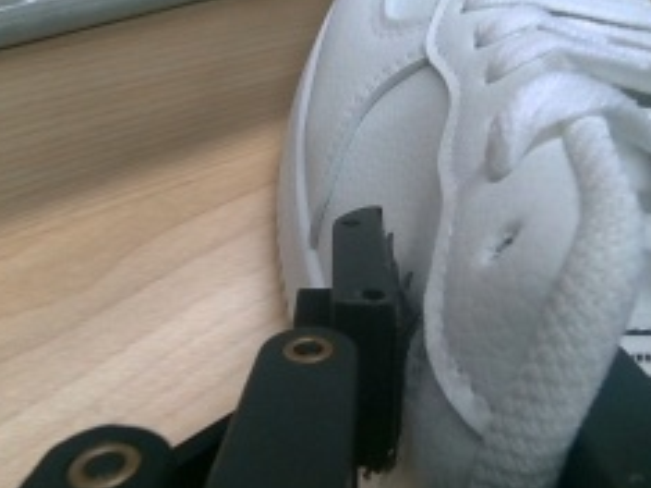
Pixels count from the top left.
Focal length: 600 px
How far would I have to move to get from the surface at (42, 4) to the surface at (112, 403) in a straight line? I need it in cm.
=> about 12.5 cm
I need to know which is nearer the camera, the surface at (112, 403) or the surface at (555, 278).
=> the surface at (555, 278)
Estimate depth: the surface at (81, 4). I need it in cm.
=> about 19.5 cm
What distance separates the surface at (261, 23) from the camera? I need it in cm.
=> about 21.3 cm
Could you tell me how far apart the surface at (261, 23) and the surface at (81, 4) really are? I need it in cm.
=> about 5.6 cm
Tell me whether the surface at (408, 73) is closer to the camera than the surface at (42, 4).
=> yes
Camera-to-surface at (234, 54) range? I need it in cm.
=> about 20.4 cm
